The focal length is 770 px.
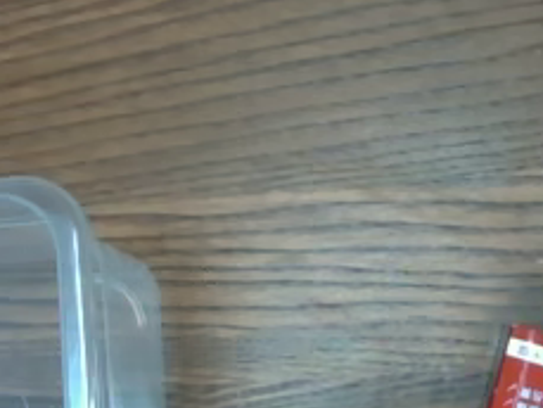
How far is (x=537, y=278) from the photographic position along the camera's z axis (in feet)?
0.92

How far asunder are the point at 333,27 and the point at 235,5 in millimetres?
42

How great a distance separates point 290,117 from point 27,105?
11.3 cm

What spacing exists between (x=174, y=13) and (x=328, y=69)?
0.07 meters

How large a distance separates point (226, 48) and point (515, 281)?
0.15 metres

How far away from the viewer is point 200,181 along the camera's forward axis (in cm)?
31.0

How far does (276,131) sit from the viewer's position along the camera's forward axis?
12.16 inches

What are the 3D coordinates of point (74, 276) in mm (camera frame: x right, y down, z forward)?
(-54, 20, 215)

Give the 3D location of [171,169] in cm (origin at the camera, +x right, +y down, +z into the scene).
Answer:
(-4.0, -1.4, 31.3)

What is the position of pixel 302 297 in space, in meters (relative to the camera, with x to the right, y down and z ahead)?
(0.012, 0.036, 0.294)

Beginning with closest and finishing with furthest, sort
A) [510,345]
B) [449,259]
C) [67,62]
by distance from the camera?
1. [510,345]
2. [449,259]
3. [67,62]

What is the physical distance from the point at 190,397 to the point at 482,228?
12.8 centimetres

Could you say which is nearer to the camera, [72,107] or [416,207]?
[416,207]

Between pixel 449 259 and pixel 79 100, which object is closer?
pixel 449 259

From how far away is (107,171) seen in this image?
0.32 meters

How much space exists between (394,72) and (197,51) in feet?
0.27

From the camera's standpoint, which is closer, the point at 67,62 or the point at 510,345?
the point at 510,345

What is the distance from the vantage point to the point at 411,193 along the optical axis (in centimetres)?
29.4

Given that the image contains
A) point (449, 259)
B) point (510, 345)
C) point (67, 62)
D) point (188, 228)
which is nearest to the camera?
point (510, 345)

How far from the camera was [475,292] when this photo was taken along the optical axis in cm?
28.3

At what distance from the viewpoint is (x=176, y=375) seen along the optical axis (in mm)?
297

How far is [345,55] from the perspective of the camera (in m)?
0.31

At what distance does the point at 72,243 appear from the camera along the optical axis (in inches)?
8.56
